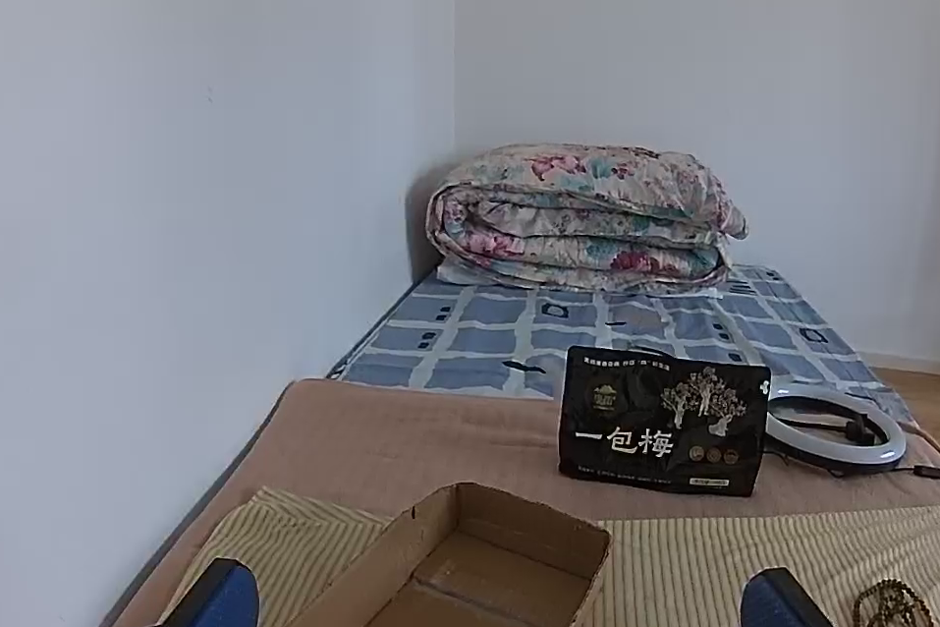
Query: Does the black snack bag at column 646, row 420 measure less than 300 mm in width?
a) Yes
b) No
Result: a) Yes
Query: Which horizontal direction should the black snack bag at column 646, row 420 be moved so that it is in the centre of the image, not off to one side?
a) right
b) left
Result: b) left
